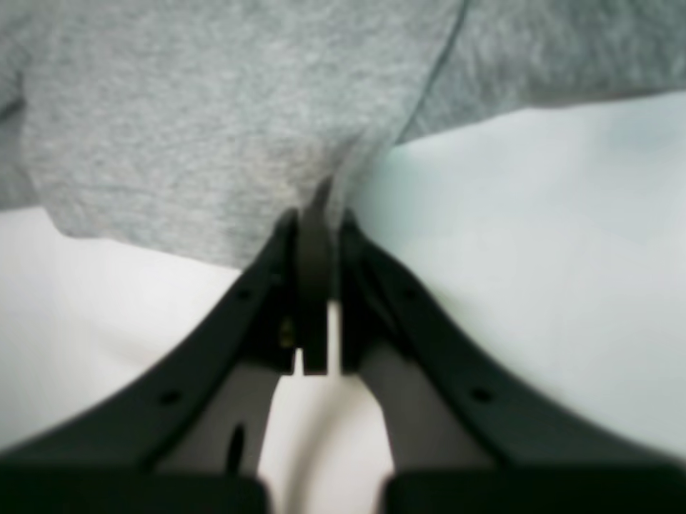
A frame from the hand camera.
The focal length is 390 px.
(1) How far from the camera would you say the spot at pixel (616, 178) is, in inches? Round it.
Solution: 3 in
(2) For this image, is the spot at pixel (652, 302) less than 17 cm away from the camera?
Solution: Yes
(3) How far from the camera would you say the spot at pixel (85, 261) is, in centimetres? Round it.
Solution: 17 cm
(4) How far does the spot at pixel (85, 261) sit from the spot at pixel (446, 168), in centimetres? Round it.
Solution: 16 cm
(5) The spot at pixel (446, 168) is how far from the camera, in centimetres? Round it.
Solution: 10 cm
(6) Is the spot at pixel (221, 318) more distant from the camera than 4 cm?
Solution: Yes
